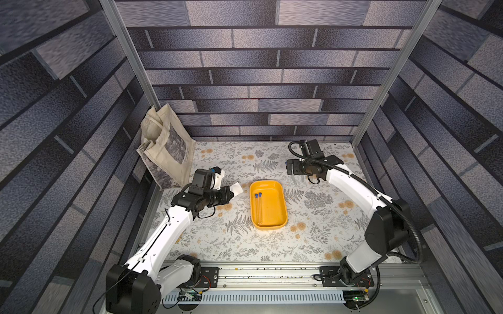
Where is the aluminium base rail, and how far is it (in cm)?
(253, 279), 76.6 cm
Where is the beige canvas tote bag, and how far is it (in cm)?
(166, 149), 92.2 cm
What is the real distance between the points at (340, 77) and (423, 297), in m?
0.984
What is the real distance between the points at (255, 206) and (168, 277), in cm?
49.8
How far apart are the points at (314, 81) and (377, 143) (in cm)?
49.1
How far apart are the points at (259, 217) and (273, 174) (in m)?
0.270
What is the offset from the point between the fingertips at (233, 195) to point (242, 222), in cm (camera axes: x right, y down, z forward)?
3.4, 14.7, 9.8
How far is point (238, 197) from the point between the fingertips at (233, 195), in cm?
18.5
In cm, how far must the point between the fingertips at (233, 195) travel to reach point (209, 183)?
18.8
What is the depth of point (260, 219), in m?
0.903
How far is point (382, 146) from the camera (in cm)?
100.6
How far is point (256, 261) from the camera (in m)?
0.801
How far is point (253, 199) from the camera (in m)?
0.975
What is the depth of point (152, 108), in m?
1.009
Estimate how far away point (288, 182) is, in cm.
104.3
